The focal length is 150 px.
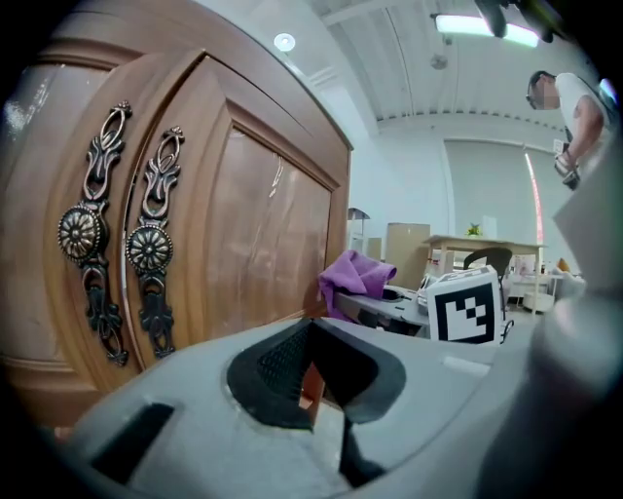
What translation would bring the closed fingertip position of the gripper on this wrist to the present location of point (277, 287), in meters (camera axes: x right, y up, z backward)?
(-0.045, 0.009, -0.043)

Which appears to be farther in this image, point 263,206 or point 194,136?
point 263,206

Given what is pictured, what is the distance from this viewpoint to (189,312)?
0.252 feet

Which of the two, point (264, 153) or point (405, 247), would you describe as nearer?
point (264, 153)

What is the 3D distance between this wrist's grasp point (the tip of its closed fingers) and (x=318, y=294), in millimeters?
114

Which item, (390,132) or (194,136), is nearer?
(194,136)

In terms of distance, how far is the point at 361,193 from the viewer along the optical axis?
2.293m

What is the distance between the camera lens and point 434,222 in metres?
1.690

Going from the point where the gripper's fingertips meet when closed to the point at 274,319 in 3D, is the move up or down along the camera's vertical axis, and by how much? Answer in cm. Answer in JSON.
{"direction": "down", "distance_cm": 2.7}

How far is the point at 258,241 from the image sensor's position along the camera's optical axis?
129 mm

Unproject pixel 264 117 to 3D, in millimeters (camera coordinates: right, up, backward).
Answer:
(-44, 121, -107)

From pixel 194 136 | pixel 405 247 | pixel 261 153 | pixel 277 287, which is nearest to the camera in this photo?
pixel 194 136

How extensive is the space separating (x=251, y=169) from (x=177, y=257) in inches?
3.59

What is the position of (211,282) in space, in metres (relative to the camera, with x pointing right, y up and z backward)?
(-0.074, -0.026, -0.095)

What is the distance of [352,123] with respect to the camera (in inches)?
94.29

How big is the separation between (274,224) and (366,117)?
2.795 metres

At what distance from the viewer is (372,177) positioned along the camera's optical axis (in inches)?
86.67

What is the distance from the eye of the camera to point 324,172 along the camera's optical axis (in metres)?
0.201

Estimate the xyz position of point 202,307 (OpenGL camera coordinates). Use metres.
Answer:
(-0.078, -0.044, -0.087)

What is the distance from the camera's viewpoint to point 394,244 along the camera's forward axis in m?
1.980

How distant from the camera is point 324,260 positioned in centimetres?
23.0

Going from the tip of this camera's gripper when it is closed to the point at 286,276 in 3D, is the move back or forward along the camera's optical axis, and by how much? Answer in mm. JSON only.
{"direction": "forward", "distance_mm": 53}

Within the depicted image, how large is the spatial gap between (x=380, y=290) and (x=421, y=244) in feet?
7.035

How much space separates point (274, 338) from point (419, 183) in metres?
2.566

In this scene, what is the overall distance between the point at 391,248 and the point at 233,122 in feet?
7.455

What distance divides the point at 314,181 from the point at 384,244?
2.165 meters

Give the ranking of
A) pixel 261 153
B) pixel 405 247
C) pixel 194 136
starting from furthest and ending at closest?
pixel 405 247 → pixel 261 153 → pixel 194 136
